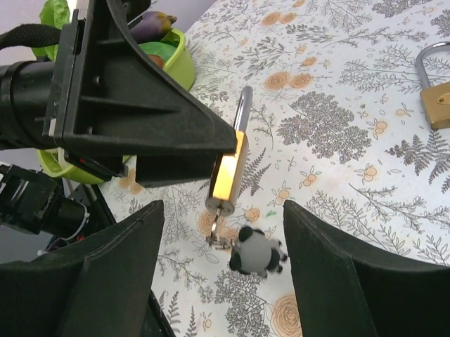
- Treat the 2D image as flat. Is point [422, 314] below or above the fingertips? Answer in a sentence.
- Point [422, 314] appears below the fingertips in the 2D image.
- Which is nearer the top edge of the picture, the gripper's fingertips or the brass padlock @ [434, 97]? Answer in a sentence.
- The brass padlock @ [434, 97] is closer to the top edge than the gripper's fingertips.
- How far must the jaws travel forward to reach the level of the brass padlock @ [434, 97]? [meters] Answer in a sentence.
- Depth-wise, along the approach, the brass padlock @ [434, 97] lies in front of the fingers by 0.154 m.
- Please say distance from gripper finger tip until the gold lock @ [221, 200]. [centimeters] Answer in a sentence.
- Distance from the claw tips to the gold lock @ [221, 200] is estimated at 1.0 cm.
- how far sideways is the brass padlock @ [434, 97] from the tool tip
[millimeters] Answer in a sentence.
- The lateral offset of the brass padlock @ [434, 97] from the gripper fingertips is 212 mm right.
